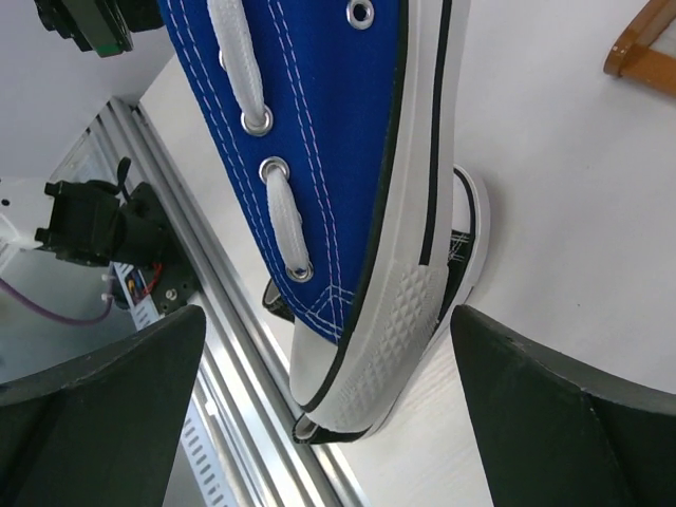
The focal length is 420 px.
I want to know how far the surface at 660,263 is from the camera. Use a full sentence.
Along the camera's viewing axis, the surface at 660,263 is 28.3cm out.
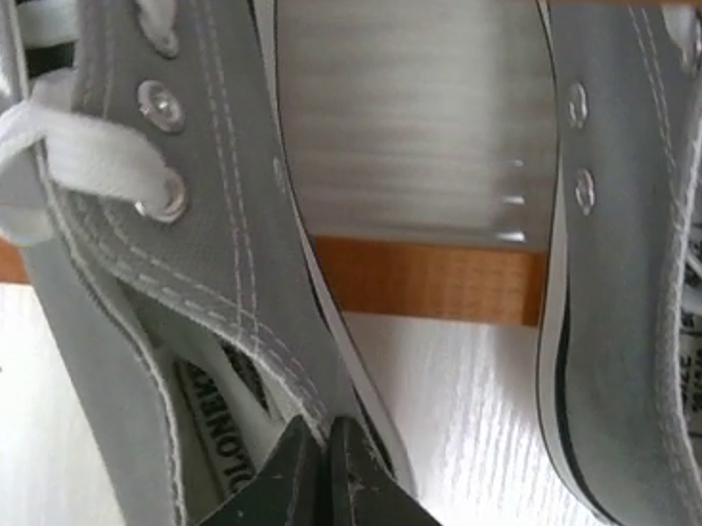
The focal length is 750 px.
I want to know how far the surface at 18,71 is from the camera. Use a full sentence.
Along the camera's viewing axis, the surface at 18,71 is 12.9cm out.
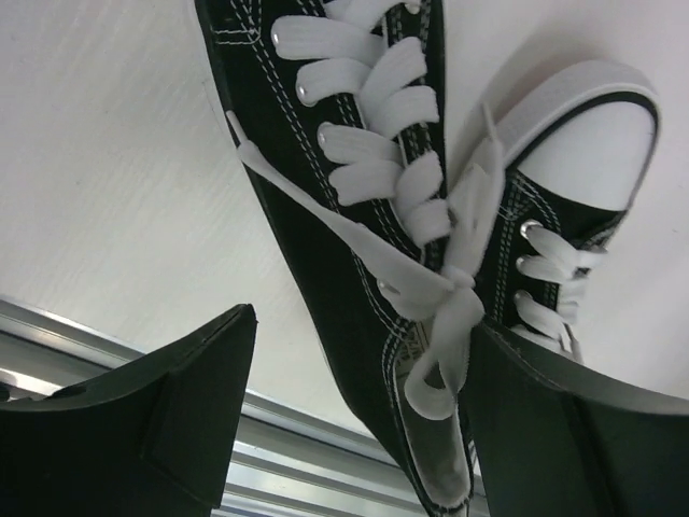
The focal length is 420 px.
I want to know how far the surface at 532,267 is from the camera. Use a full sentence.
Along the camera's viewing axis, the surface at 532,267 is 18.3cm out.
